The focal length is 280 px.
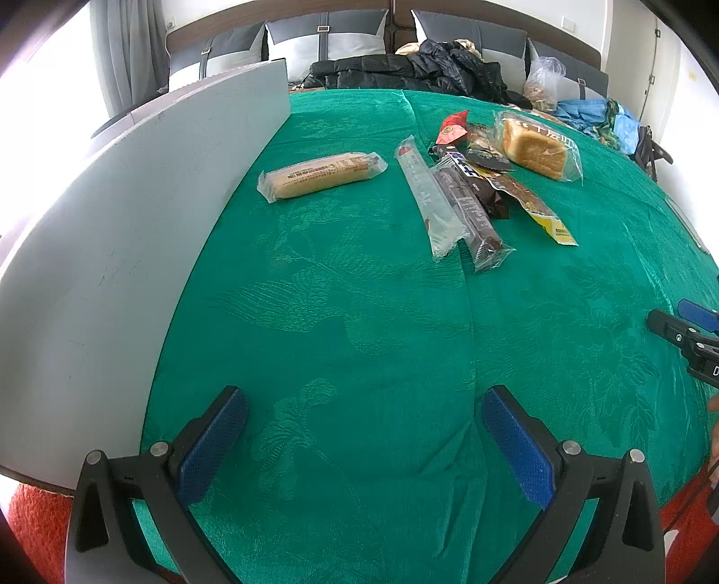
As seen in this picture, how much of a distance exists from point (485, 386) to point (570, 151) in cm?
27.7

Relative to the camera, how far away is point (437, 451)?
101 mm

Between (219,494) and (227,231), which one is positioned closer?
(219,494)

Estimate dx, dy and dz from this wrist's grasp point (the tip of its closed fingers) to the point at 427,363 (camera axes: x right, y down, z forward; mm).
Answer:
(29, -10, -7)

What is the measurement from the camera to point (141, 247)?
10.6 centimetres

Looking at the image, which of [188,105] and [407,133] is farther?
[407,133]

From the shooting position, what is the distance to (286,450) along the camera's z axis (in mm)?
102

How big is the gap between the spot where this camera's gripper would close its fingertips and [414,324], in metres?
0.037

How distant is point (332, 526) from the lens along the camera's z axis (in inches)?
3.29

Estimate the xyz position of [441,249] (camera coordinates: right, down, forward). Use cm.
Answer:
(4.6, -3.5, 15.6)

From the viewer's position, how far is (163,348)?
0.127 m

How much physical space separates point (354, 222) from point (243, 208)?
9.5cm

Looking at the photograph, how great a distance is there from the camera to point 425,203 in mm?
165

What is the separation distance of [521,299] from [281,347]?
0.134 m

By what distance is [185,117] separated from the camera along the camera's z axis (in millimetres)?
116

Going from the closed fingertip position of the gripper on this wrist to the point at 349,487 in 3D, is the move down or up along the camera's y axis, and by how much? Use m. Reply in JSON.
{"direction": "down", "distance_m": 0.036}

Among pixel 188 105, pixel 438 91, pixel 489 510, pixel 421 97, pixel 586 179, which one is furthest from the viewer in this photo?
pixel 438 91

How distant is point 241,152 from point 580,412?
0.322 m

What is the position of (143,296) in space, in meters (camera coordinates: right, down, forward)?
(-0.114, -0.006, 0.110)

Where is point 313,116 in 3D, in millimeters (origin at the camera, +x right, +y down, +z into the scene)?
(-76, -289, 338)

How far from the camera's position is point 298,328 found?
0.443 feet

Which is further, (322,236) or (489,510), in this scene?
(322,236)

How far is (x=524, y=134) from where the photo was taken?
217 mm

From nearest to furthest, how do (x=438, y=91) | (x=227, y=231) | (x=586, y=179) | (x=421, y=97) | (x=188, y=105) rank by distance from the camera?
(x=188, y=105) → (x=227, y=231) → (x=586, y=179) → (x=421, y=97) → (x=438, y=91)

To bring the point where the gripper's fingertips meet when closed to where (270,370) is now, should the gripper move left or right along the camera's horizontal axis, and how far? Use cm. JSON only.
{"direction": "left", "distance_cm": 4.3}

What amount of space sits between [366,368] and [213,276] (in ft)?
0.368

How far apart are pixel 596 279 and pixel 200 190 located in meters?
0.296
